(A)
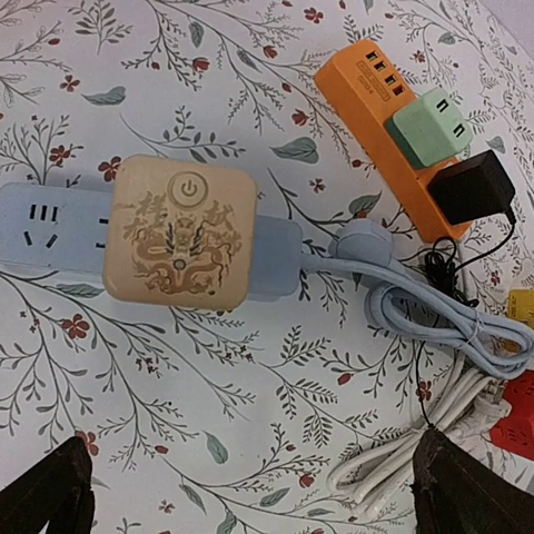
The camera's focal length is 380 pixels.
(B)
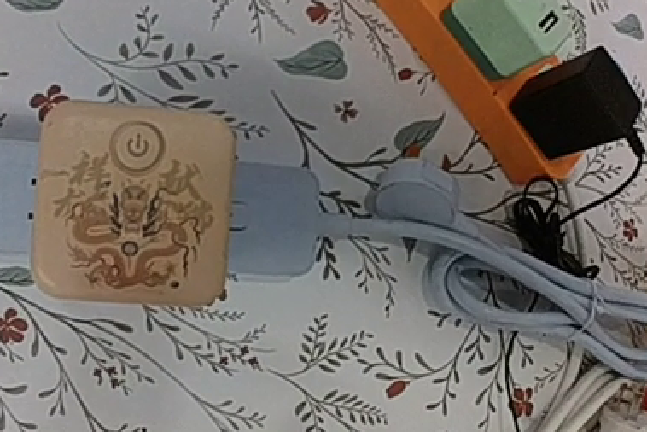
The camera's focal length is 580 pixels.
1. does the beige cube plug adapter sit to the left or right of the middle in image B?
left
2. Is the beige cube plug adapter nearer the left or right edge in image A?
left
